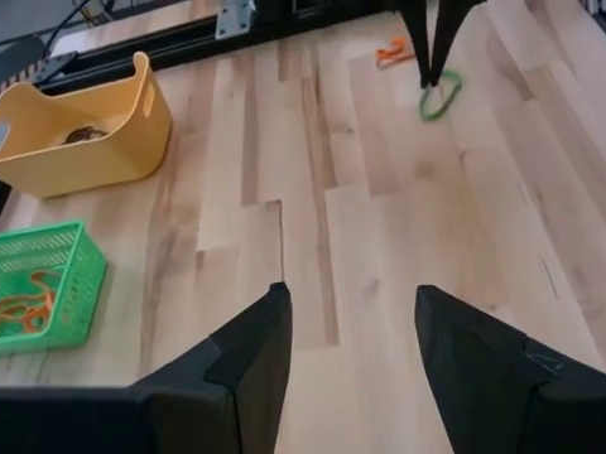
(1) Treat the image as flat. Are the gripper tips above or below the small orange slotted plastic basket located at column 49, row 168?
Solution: In the image, the gripper tips are below the small orange slotted plastic basket located at column 49, row 168.
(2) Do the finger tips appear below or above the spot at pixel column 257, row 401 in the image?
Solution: The finger tips appear above the spot at pixel column 257, row 401 in the image.
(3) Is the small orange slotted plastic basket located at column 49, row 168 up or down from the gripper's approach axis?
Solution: Move the gripper down.
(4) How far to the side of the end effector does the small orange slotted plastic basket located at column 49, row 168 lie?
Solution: Something like 11.6 inches to the left.
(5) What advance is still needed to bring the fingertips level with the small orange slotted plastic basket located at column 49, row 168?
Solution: Approximately 13.0 inches.
